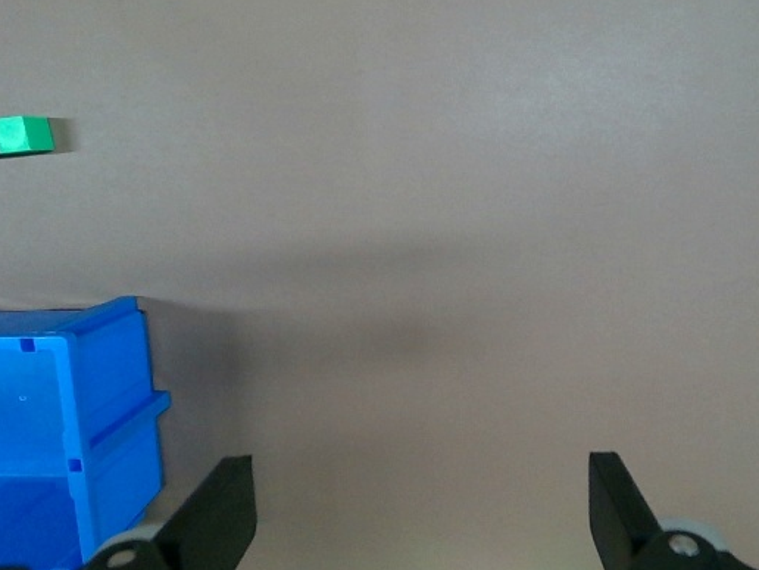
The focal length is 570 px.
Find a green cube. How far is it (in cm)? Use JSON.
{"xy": [16, 134], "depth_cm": 57.7}
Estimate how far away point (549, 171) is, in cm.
59.5
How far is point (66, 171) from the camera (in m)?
0.624
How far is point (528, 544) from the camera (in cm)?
67.5
